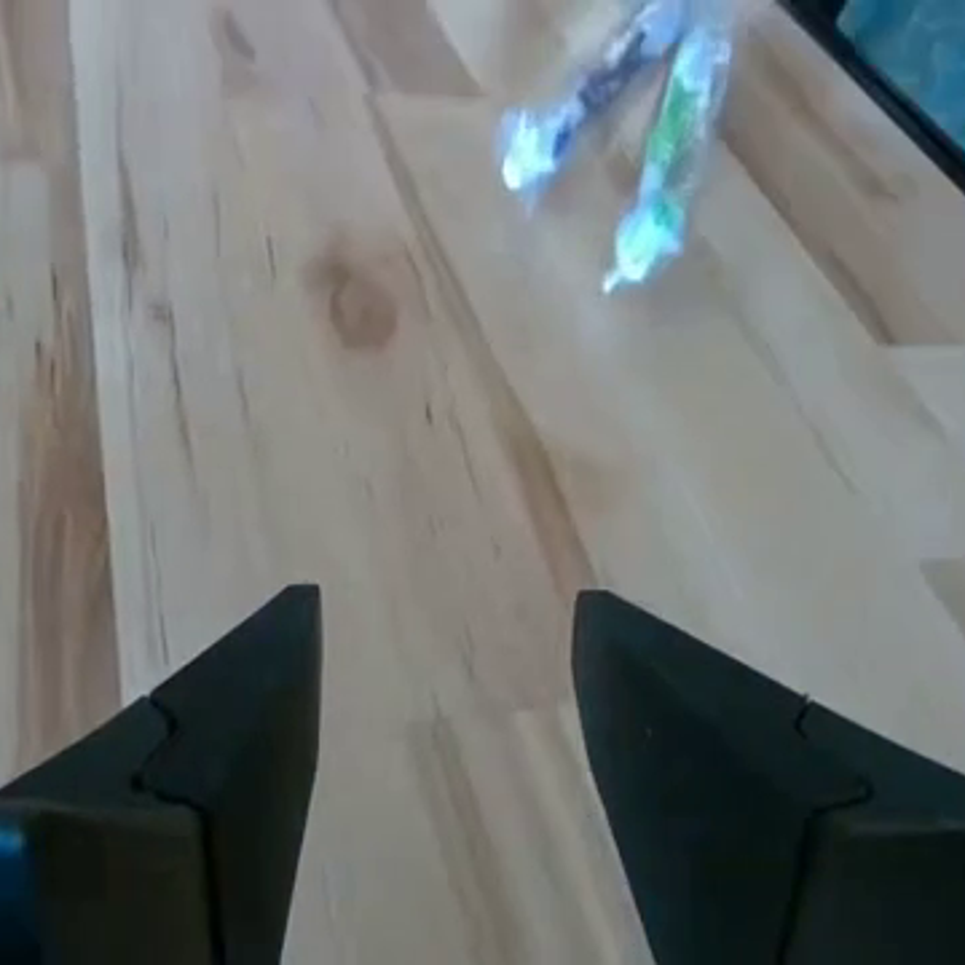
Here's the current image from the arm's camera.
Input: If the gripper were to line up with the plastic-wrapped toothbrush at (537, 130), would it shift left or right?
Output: right
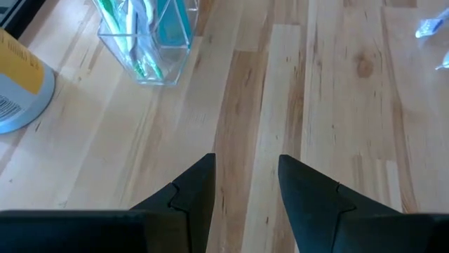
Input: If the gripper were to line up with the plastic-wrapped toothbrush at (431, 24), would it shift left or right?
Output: right
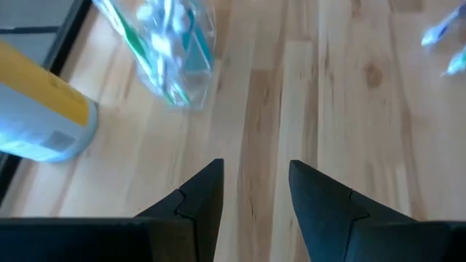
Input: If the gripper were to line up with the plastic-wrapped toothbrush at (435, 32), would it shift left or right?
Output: right
